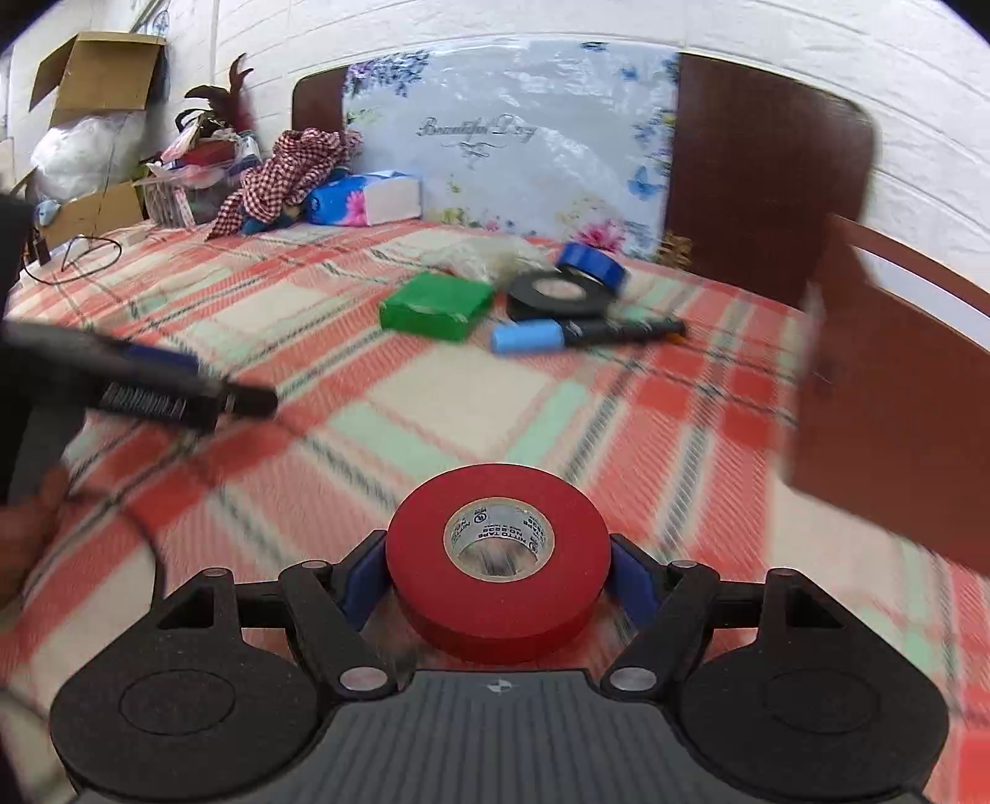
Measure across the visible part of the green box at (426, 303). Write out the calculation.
Real size ≈ 6.2 cm
Edge pixels: (389, 296), (485, 315)
Size in pixels = √((485 − 389)² + (315 − 296)²) = 98 px
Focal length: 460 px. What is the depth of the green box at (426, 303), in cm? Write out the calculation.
Distance = focal length × real size ÷ size in pixels = 460 × 6.2 ÷ 98 = 29.1 cm
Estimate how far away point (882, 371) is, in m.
0.126
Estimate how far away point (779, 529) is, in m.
0.162
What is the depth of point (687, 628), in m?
0.067
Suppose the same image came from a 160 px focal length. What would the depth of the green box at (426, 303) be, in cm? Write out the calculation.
Distance = focal length × real size ÷ size in pixels = 160 × 6.2 ÷ 98 = 10.1 cm
